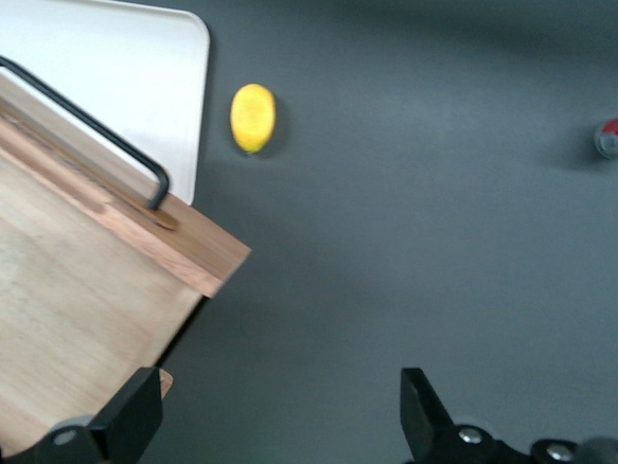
**Question:** What's the length of the vector from the surface at (103, 42) to the surface at (11, 378)? No need to be exact.
**Answer:** 42 centimeters

**Question:** What's the length of the vector from the surface at (274, 303) to the surface at (286, 254)? No need to be exact.
**Answer:** 8 centimeters

**Question:** What's the length of the vector from the surface at (33, 391) to the surface at (331, 237)? No need to be exact.
**Answer:** 38 centimeters

